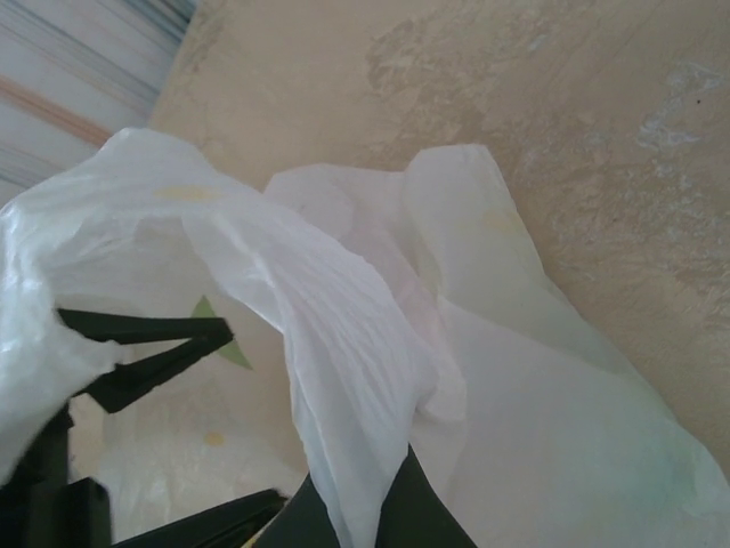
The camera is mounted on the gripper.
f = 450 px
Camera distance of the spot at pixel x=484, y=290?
29.6 cm, roughly.
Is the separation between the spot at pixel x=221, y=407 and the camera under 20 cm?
no
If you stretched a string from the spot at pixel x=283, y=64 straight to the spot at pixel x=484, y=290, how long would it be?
About 39.9 cm.
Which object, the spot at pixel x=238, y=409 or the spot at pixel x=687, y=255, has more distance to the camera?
That's the spot at pixel x=238, y=409.
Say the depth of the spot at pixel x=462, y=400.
Somewhere near 28.1 cm.
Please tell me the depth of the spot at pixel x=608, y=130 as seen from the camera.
Its depth is about 29.0 cm.
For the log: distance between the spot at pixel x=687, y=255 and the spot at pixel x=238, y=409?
roughly 35.7 cm
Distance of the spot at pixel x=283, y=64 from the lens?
Depth: 54.1 cm.
